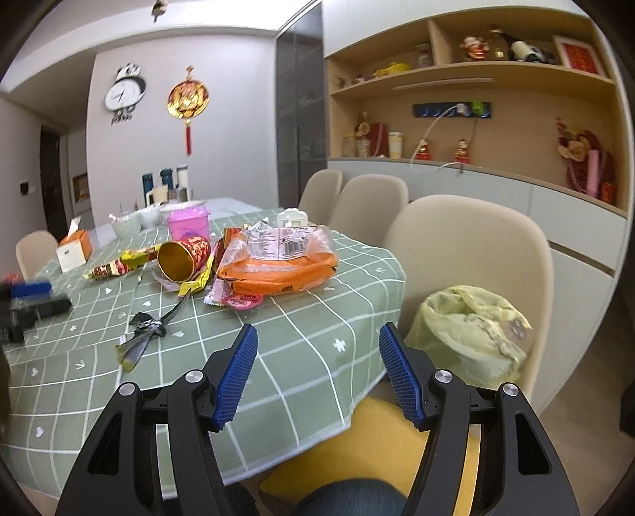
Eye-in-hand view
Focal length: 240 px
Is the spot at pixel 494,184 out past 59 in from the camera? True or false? false
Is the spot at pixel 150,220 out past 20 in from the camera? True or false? true
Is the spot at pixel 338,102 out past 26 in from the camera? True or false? true
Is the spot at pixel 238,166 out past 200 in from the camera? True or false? false
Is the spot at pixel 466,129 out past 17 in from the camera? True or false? true
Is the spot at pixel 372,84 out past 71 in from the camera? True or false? false
